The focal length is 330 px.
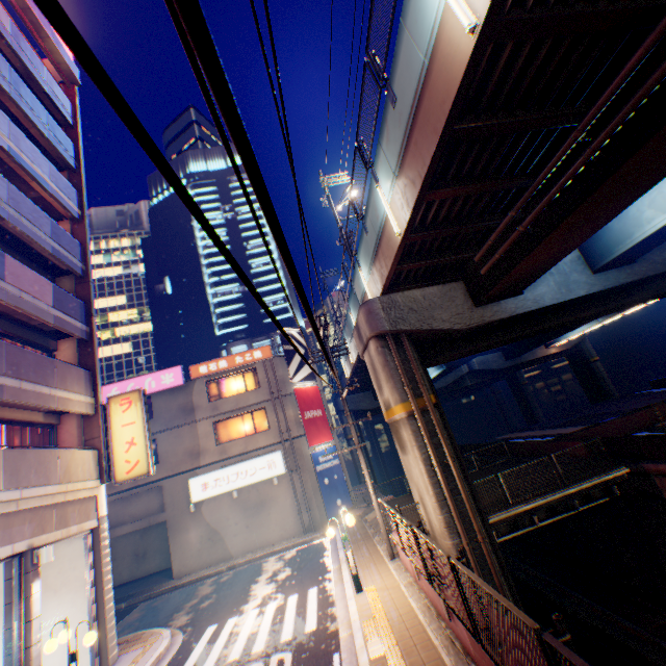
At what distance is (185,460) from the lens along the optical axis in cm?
2214

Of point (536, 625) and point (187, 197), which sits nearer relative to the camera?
point (187, 197)

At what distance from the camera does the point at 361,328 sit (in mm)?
14305

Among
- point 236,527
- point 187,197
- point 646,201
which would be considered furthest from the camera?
point 236,527

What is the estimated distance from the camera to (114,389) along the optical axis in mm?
23297

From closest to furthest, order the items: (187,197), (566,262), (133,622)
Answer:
(187,197) < (566,262) < (133,622)

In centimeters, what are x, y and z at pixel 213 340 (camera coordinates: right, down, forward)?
(-1933, 127, 5403)

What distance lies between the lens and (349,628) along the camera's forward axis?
29.5 feet

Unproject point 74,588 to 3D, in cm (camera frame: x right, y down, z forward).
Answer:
(-875, 864, 1127)

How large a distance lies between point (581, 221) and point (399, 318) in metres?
6.23

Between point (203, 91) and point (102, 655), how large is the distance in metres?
16.3

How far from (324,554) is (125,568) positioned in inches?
685

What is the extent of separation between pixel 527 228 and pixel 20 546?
16.2 metres

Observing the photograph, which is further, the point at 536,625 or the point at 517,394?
the point at 517,394

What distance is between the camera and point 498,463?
2214 cm

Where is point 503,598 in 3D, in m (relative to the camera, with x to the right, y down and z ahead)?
(1.90, 2.96, 3.71)

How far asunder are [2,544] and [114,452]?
4.37m

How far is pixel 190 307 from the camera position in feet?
183

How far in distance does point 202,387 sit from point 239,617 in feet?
48.2

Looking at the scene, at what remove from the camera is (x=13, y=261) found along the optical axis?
11.1 m

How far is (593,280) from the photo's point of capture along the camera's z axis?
45.3 ft

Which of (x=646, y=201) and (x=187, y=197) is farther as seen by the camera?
(x=646, y=201)

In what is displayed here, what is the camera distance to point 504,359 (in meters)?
39.9
